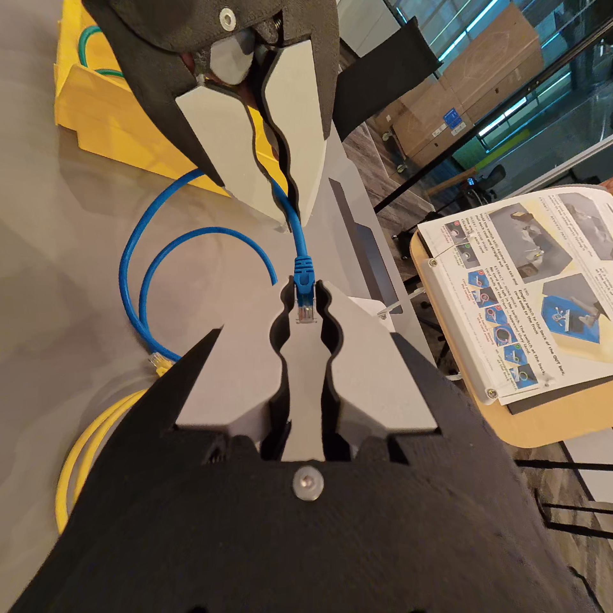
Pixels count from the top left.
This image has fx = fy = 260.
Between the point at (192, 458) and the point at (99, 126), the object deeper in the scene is the point at (99, 126).
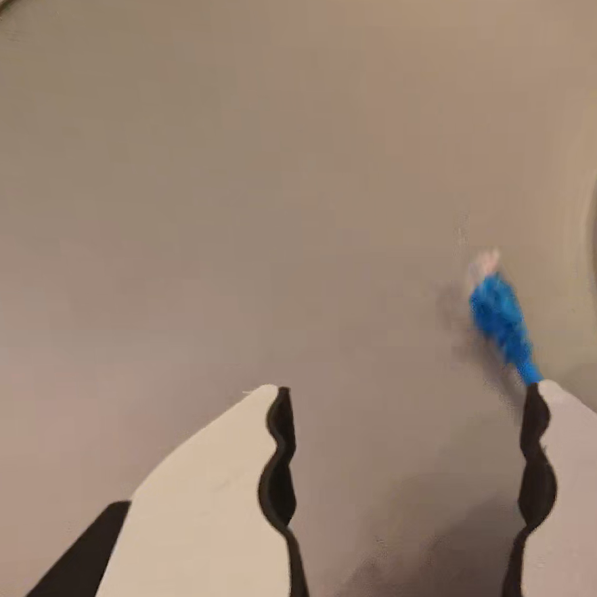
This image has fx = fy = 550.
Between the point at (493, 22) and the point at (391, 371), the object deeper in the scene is the point at (493, 22).
